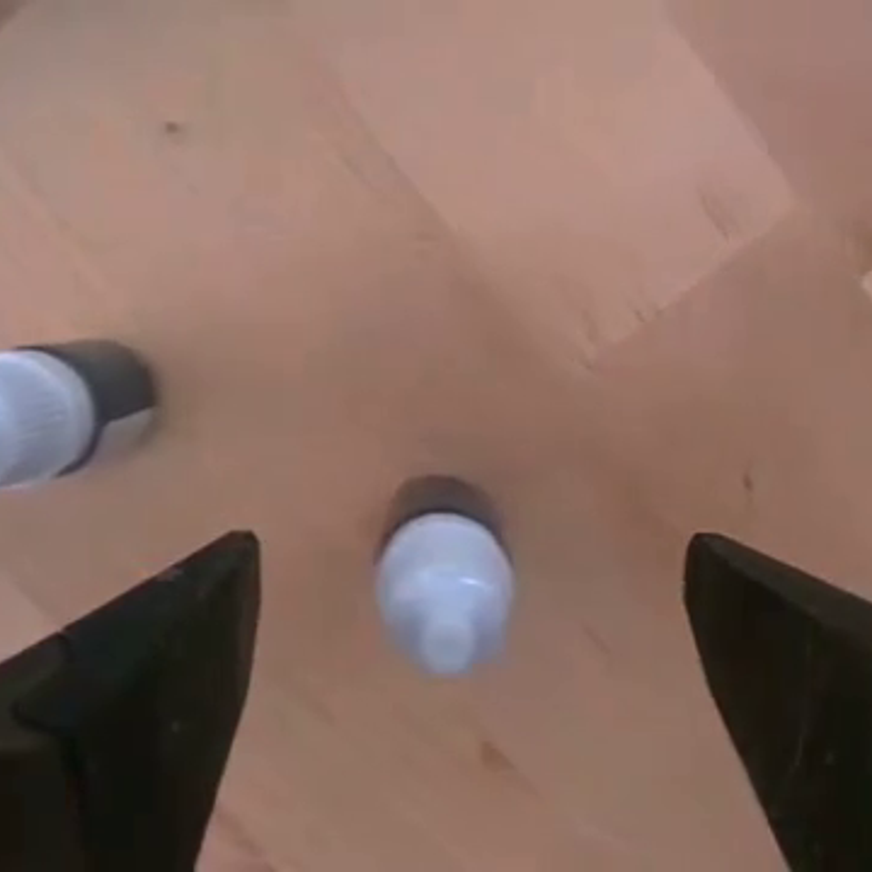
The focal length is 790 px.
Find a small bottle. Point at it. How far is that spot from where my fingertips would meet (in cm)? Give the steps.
Where the fingertips would meet: at (494, 572), depth ≈ 10.9 cm
Small bottle: at (35, 410), depth ≈ 9.5 cm
Forward = object depth − fingertip depth = 9.5 − 10.9 = -1.4 cm
Right of the fingertips ≈ -5.7 cm
Down from the fingertips ≈ -2.2 cm
Total distance = √(forward² + right² + down²) = √((-1.4)² + (-5.7)² + (-2.2)²) = 6.3 cm
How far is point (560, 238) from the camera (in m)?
0.126
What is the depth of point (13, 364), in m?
0.099
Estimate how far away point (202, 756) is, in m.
0.078
